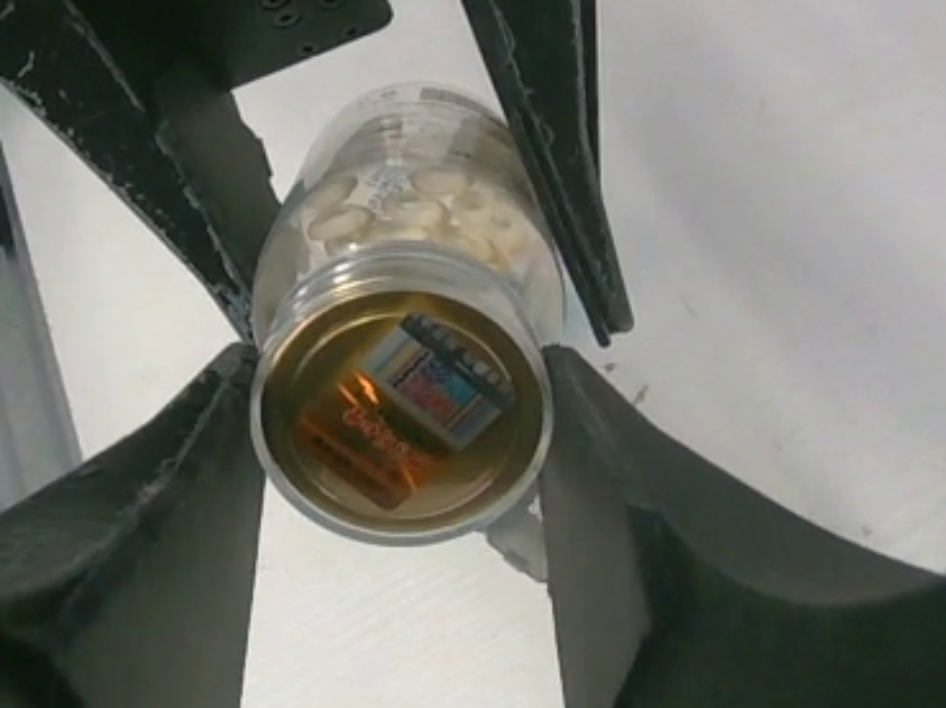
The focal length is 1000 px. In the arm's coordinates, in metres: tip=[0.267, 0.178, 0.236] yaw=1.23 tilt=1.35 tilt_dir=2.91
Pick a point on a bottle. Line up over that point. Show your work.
Bottle: pixel (407, 290)
Going straight down, the gripper lands at: (406, 365)
Gap right in the picture: about 0.013 m
Gap up in the picture: about 0.000 m
Picture right, in the arm's axes = (cos(yaw), sin(yaw)) = (cos(1.23), sin(1.23)) = (0.334, 0.942)
Picture up, in the arm's axes = (-sin(yaw), cos(yaw)) = (-0.942, 0.334)
Move = gap right * picture right + gap up * picture up = 0.013 * (0.334, 0.942) + 0.000 * (-0.942, 0.334) = (0.004, 0.012) m
New position = tip + move = (0.267, 0.178) + (0.004, 0.012) = (0.271, 0.190) m
Length of the move = sqrt(0.004^2 + 0.012^2) = 0.013 m
Lined up already (within 0.02 m)? 0.013 < 0.02, so yes
